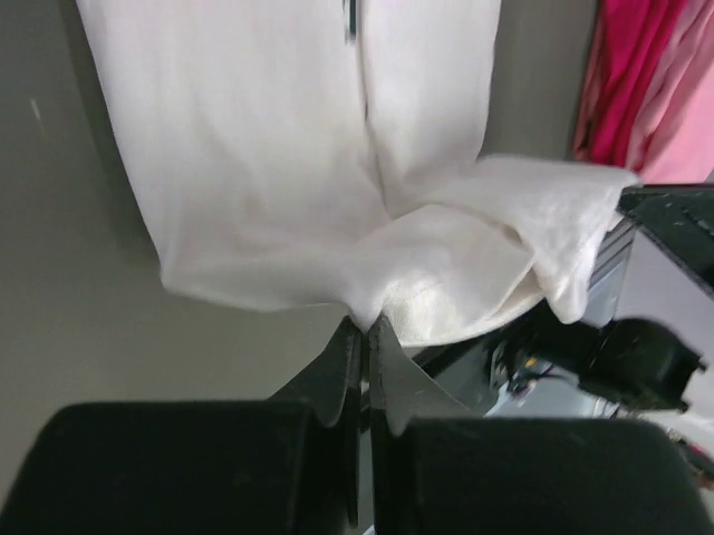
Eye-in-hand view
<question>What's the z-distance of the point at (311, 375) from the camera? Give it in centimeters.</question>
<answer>It's about 9.2 cm away.</answer>
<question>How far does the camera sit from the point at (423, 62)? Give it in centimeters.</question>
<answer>I'd estimate 24.8 cm.</answer>
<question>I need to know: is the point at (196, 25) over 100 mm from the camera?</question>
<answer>Yes.</answer>
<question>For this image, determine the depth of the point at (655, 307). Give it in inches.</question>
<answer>I'd estimate 27.9 in.</answer>
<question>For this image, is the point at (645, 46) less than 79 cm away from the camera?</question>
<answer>Yes.</answer>
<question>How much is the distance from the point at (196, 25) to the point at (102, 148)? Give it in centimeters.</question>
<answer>I get 5.8 cm.</answer>
